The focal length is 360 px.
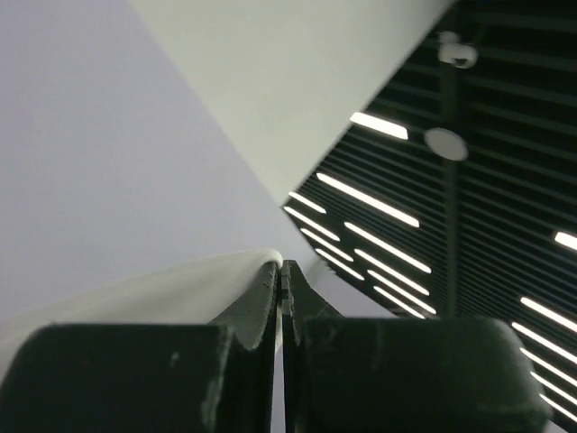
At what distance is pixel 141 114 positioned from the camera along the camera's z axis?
36.0 centimetres

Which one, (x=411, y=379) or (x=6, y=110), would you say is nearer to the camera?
(x=411, y=379)

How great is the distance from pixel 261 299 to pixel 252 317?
14 millimetres

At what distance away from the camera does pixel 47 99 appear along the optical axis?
0.306m

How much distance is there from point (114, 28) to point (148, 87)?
0.185 feet

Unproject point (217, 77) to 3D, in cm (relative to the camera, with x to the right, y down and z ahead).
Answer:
(-7.8, -15.4, 38.4)

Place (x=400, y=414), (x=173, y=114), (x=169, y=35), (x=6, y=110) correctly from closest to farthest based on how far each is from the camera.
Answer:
(x=400, y=414) < (x=6, y=110) < (x=169, y=35) < (x=173, y=114)

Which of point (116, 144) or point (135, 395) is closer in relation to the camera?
point (135, 395)

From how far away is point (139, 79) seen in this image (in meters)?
0.344

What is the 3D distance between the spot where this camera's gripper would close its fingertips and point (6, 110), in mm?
292

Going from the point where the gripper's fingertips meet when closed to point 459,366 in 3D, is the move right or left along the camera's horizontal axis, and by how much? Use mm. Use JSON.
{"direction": "right", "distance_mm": 19}

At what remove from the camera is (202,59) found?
36.6 centimetres

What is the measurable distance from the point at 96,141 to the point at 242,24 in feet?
0.633

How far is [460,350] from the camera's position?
3.2 centimetres

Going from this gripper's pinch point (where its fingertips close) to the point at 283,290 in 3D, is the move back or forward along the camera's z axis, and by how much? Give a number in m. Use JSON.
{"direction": "back", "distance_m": 0.041}

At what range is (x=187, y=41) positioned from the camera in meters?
0.350

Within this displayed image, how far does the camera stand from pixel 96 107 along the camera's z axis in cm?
33.3

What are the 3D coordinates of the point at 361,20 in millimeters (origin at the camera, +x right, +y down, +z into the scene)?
(94, -258, 457)

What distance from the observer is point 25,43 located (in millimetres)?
282

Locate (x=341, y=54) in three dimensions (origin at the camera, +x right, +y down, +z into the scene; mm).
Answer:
(68, -216, 464)

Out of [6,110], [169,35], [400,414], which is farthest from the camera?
[169,35]

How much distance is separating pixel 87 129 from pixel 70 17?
94 millimetres

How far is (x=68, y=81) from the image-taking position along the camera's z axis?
31.0 centimetres

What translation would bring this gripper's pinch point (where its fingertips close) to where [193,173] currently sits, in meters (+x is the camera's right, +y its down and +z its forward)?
(-0.113, -0.072, 0.279)

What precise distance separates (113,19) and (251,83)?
0.501 ft
